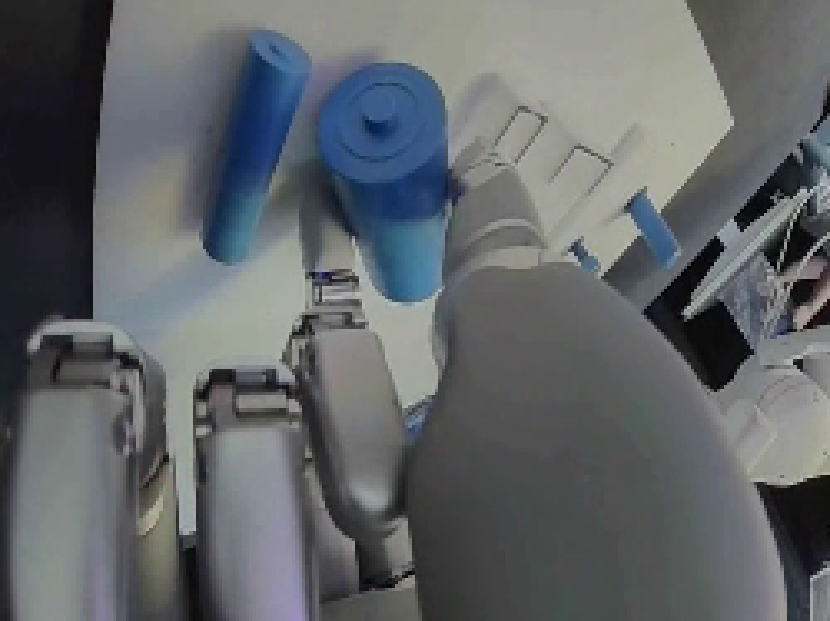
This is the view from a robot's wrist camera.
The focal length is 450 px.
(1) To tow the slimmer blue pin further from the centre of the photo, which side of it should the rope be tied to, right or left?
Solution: left
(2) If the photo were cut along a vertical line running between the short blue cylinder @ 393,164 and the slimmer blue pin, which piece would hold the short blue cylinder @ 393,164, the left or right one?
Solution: right
